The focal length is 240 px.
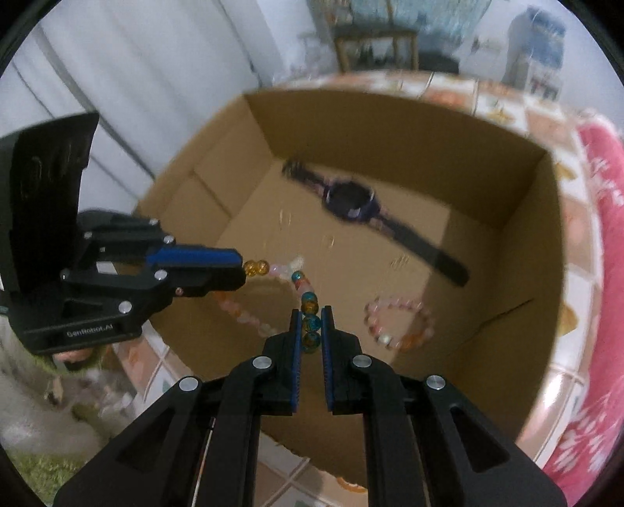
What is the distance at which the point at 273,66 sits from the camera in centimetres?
120.4

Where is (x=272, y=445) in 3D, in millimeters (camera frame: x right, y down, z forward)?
(-33, 170, 167)

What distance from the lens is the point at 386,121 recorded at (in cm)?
17.3

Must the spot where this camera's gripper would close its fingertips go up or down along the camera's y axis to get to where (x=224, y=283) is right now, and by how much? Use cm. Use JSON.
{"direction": "up", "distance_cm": 2.2}

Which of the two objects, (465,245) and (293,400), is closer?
(293,400)

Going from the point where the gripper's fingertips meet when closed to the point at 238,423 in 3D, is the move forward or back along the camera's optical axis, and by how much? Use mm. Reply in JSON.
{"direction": "back", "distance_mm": 79}

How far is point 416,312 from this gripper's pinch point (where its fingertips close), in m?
0.105

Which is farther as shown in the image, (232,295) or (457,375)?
(232,295)

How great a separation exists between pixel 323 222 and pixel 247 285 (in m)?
0.101

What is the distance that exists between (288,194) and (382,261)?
136 mm

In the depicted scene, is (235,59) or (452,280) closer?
(452,280)

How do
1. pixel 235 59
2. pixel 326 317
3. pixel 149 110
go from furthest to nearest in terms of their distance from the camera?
1. pixel 235 59
2. pixel 149 110
3. pixel 326 317

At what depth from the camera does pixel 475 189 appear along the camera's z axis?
17.4cm

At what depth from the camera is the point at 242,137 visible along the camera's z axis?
0.795ft

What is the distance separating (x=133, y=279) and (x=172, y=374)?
7.61 inches

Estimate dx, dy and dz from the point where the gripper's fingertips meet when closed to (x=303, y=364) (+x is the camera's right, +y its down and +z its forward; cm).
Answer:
(-0.6, 5.6, 6.3)

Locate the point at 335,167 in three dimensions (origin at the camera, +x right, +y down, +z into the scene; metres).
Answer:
(0.031, -0.106, 0.265)

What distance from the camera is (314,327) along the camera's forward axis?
0.409 feet

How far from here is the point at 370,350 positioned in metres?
0.182

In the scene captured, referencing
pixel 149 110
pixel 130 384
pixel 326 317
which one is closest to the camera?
pixel 326 317

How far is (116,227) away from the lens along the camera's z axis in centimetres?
11.9

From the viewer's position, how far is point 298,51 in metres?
1.168

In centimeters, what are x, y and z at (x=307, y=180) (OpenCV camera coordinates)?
(-0.2, -9.0, 26.8)

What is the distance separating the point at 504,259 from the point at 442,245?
6.4 cm

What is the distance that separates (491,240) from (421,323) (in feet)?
0.368

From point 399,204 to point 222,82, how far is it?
1429 mm

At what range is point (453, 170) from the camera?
173mm
